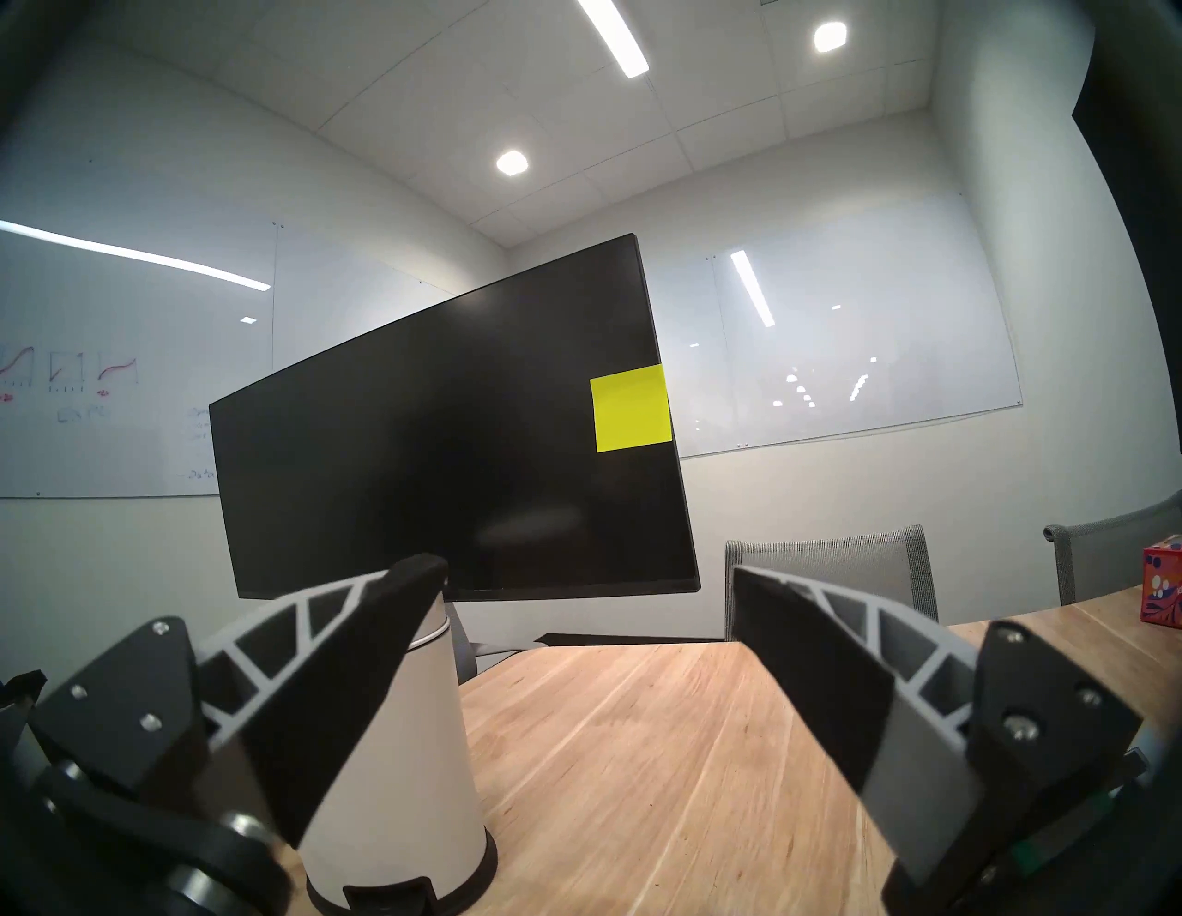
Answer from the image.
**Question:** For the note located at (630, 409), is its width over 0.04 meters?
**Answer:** Yep.

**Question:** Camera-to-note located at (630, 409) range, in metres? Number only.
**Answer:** 0.439

